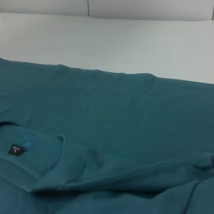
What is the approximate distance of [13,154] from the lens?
332 millimetres

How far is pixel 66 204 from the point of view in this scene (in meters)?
0.27

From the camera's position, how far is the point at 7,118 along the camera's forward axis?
1.428 feet

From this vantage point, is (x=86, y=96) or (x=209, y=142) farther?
(x=86, y=96)

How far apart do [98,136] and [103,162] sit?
7.0 cm

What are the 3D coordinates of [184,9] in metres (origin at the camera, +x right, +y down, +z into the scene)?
(0.225, -0.281, 0.841)

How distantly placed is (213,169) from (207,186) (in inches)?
1.64

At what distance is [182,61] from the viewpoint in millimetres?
595

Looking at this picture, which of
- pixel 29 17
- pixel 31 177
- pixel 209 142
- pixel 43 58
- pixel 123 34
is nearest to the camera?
pixel 31 177

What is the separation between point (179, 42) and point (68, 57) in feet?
0.89

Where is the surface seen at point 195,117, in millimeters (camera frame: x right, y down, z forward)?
(125, 15, 413)

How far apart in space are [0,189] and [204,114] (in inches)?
11.36

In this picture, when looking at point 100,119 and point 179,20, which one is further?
point 179,20

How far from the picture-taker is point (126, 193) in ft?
0.86

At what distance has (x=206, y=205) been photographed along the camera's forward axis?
236 mm

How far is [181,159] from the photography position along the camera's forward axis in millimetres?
294

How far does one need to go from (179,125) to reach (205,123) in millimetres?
36

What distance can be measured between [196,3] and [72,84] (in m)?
0.50

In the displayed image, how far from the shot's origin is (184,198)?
243 millimetres

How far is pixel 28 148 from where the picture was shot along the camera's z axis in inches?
13.37

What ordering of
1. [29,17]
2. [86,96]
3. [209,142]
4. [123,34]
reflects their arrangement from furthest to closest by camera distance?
1. [29,17]
2. [123,34]
3. [86,96]
4. [209,142]

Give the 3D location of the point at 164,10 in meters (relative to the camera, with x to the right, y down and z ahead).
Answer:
(0.170, -0.286, 0.864)

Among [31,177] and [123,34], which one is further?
[123,34]
